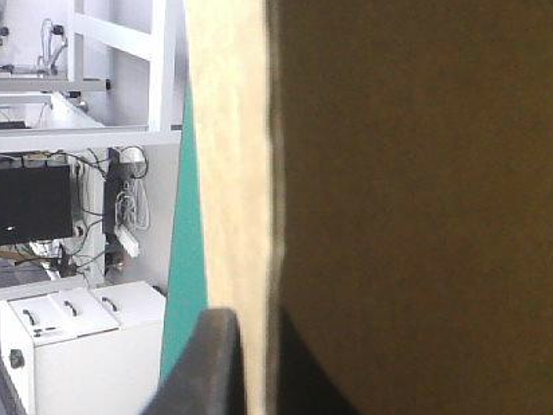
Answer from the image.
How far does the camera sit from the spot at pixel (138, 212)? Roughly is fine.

It's roughly 293 centimetres from the lens.

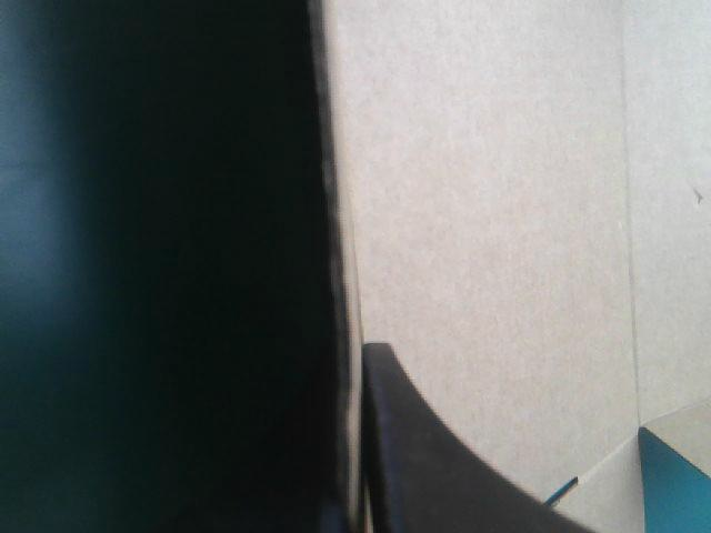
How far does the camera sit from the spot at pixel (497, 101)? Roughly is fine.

It's roughly 21 centimetres from the lens.

